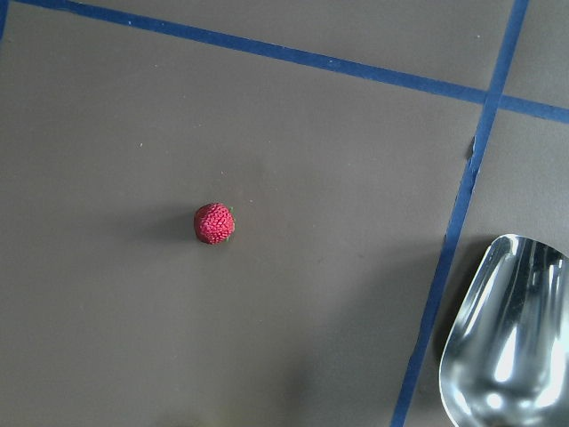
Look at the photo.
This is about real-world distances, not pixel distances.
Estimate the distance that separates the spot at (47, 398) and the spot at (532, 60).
~47.6 centimetres
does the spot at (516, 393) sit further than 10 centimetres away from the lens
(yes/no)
yes
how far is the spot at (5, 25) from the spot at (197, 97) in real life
~17.5 centimetres
